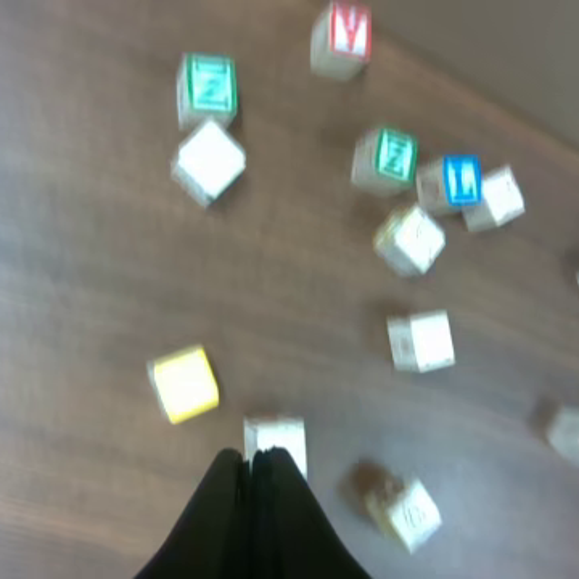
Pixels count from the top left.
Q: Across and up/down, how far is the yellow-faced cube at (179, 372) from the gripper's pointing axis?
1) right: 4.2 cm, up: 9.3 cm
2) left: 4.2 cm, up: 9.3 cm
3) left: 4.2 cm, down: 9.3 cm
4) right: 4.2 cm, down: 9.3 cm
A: 3) left: 4.2 cm, down: 9.3 cm
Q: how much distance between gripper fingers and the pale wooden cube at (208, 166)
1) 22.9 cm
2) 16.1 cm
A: 1) 22.9 cm
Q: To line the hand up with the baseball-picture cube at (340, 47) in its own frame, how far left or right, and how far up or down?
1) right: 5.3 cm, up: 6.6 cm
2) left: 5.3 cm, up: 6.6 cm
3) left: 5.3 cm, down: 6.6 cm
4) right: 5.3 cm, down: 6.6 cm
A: 1) right: 5.3 cm, up: 6.6 cm
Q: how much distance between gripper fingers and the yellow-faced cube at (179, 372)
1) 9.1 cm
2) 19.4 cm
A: 2) 19.4 cm
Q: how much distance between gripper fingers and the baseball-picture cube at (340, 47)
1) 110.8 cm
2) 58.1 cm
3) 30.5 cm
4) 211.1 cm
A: 3) 30.5 cm
